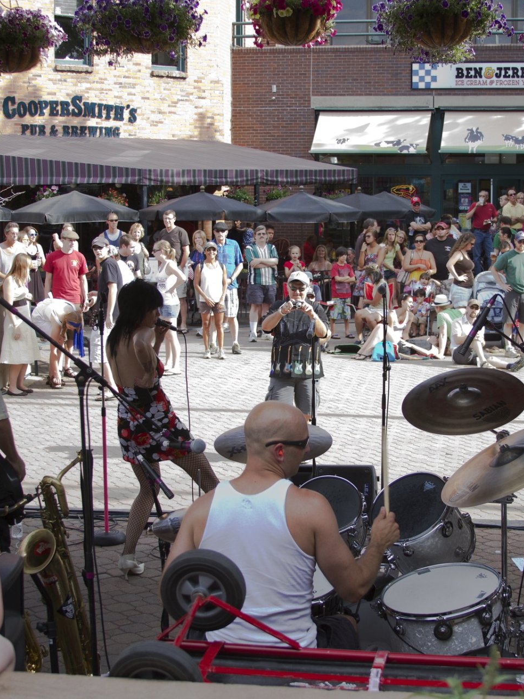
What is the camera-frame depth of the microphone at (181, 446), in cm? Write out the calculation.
Opposite edges: (162, 446), (206, 443)
Actual size across the line of sight: about 26.7 cm
Size in pixels = sqrt((206 - 162)^2 + (446 - 443)^2) = 44 px
Focal length: about 1000 px
Depth = focal length * actual size / size in pixels = 1000 * 26.7 / 44 = 606.8 cm
